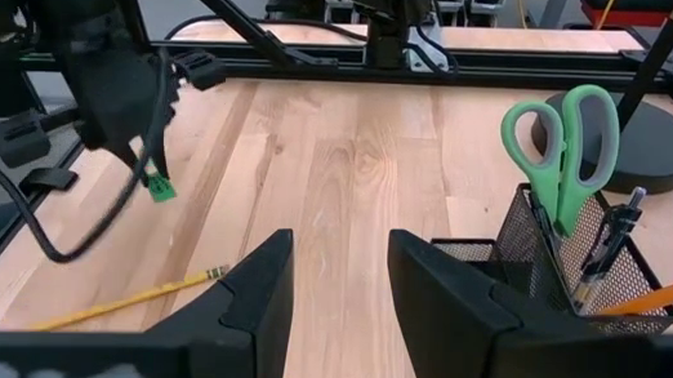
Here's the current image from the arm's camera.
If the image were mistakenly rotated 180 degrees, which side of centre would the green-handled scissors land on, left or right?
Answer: Left.
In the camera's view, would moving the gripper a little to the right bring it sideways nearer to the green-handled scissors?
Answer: Yes.
